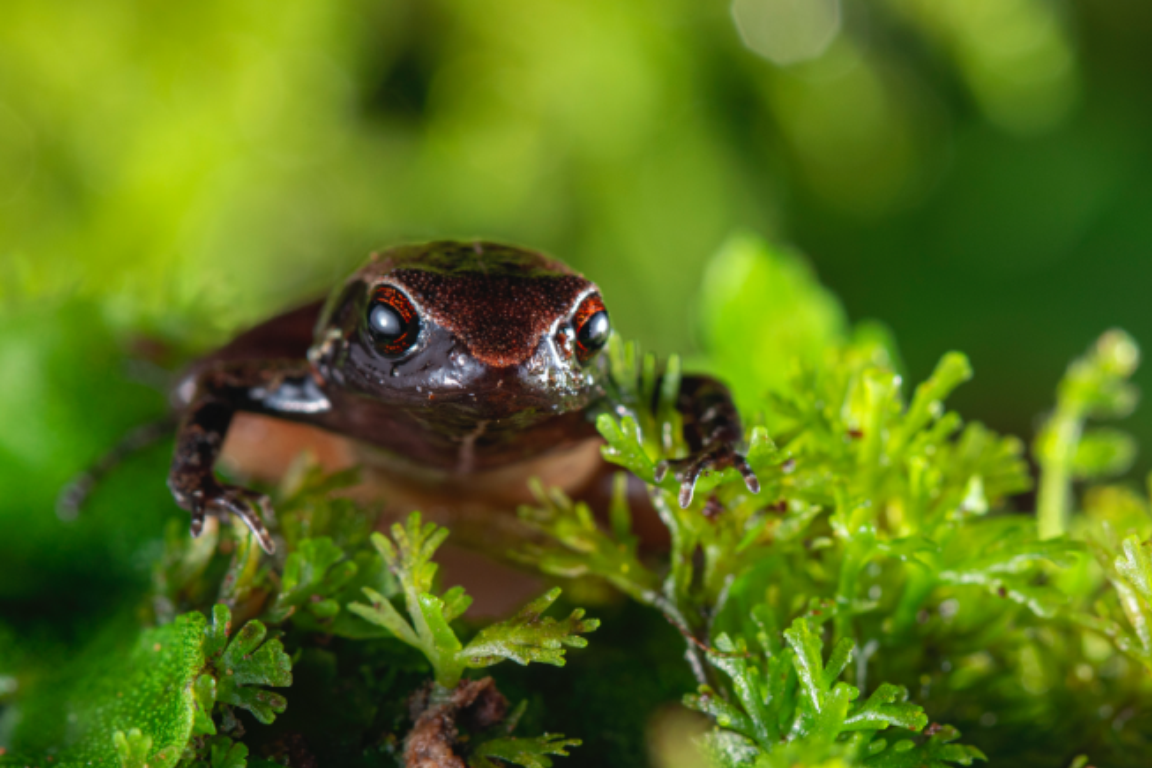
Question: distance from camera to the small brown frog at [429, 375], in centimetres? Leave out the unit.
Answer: 3.6

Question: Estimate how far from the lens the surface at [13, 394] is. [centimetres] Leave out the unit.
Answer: 4.3

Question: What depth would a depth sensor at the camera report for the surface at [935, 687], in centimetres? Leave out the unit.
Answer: 3.6

